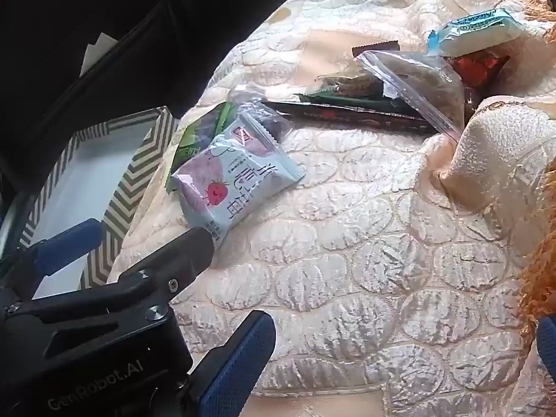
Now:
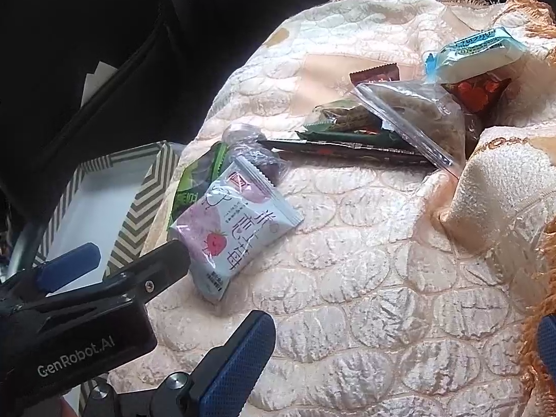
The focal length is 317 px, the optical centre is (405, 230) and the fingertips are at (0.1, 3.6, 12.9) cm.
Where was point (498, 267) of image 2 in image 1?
[497, 223]
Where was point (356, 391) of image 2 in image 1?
[356, 337]
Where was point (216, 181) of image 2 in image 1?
[220, 135]
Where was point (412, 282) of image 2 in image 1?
[414, 229]
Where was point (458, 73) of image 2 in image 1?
[460, 47]
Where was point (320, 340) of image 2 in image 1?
[319, 287]
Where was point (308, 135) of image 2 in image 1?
[312, 98]
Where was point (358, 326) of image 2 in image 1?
[359, 271]
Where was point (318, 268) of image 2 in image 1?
[319, 219]
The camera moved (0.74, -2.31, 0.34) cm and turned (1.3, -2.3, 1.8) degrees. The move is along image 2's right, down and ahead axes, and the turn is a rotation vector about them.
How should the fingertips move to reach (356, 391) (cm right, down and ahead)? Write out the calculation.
Same point in image 1: (356, 337)
Lens distortion: too large to triangulate
Depth by eye ~ 13.6 cm
Right of the camera ~ -2.3 cm
Down from the camera ~ 7.7 cm
Offset = (right, down, depth) - fingertips = (-2.3, 7.7, 13.6) - (0.1, 3.6, 12.9) = (-2.4, 4.1, 0.7) cm
If I closed now, would that point be between the fingertips? no
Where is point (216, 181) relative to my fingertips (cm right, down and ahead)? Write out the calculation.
Same point in image 1: (220, 135)
Lens distortion: too large to triangulate
Depth by eye ~ 18.1 cm
Right of the camera ~ -12.5 cm
Down from the camera ~ -3.2 cm
Offset = (right, down, depth) - fingertips = (-12.5, -3.2, 18.1) - (0.1, 3.6, 12.9) = (-12.6, -6.8, 5.2) cm
If I closed now, would that point be between the fingertips? no
